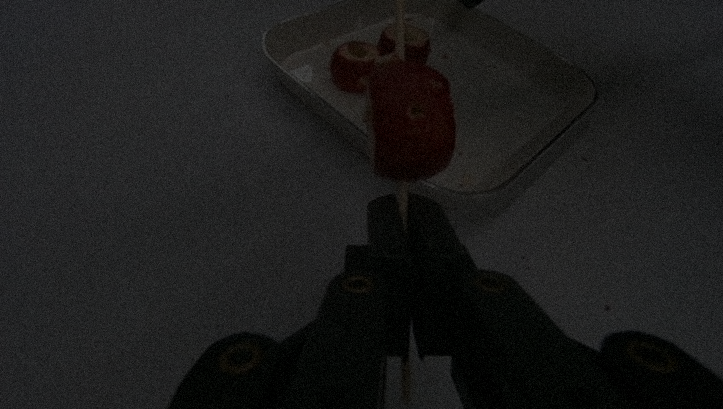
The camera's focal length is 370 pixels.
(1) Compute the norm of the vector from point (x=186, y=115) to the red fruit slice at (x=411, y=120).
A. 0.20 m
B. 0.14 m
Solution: B. 0.14 m
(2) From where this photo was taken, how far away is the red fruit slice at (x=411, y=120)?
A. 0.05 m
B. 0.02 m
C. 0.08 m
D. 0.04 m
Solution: C. 0.08 m
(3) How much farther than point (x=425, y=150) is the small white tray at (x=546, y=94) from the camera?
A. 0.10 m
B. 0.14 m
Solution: B. 0.14 m
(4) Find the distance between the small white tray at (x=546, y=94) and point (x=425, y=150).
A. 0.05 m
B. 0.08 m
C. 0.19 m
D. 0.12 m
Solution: C. 0.19 m
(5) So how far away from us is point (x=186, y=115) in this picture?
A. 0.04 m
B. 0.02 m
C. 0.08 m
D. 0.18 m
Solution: D. 0.18 m
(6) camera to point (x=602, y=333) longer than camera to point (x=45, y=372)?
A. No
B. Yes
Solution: B. Yes
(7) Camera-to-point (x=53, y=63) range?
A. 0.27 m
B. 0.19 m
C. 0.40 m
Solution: B. 0.19 m
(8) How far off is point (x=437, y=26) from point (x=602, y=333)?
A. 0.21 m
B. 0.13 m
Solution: A. 0.21 m
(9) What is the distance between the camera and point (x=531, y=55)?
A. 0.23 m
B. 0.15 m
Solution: A. 0.23 m
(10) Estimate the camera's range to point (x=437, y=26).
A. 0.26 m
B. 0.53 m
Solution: A. 0.26 m
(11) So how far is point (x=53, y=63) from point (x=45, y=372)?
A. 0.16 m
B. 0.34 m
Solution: A. 0.16 m
